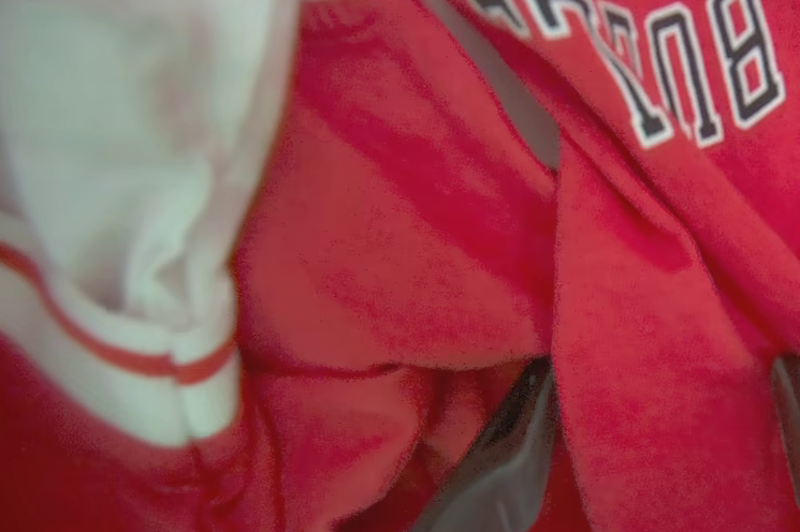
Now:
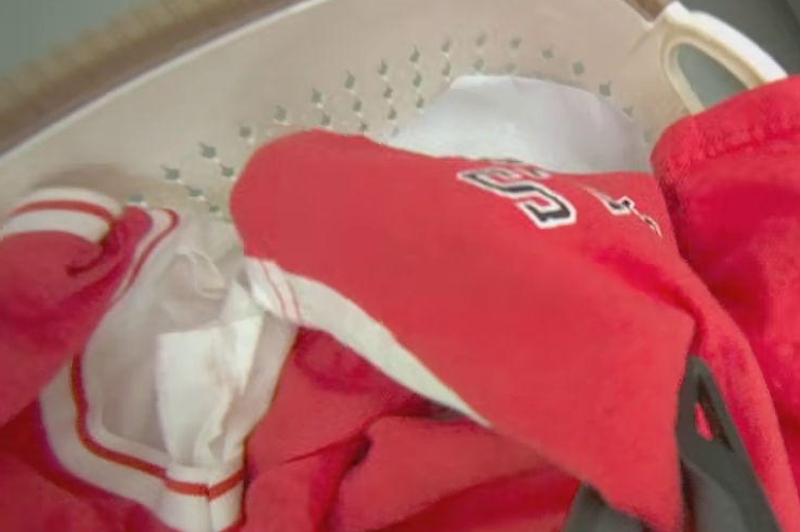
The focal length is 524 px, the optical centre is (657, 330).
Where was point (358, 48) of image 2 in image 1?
out of view
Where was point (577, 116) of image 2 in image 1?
out of view
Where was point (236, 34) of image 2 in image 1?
out of view
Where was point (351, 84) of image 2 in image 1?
out of view
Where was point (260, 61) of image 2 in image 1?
out of view
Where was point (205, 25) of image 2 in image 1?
out of view
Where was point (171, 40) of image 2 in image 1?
out of view
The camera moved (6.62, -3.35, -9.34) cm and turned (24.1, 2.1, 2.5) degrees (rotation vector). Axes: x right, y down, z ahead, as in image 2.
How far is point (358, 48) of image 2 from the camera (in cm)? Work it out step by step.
Match in image 1: out of view, so can't triangulate
Estimated depth ≈ 17.9 cm
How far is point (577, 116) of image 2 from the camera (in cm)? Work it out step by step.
Match in image 1: out of view, so can't triangulate
Estimated depth ≈ 20.8 cm
